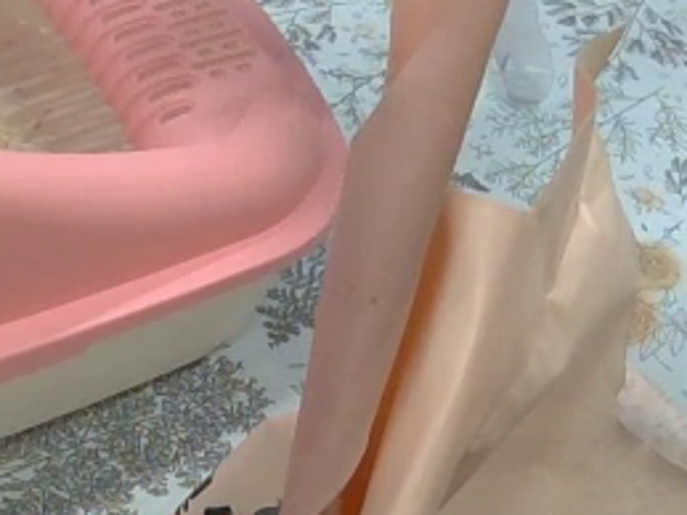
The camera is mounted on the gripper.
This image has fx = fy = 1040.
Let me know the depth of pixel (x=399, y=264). 9.2 centimeters.
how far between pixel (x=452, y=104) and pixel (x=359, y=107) 46.4 centimeters.
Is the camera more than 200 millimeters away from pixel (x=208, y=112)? Yes.
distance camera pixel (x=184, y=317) 36.2 centimeters.
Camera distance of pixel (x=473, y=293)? 9.5 centimeters.
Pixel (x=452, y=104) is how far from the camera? 9.1 centimeters.
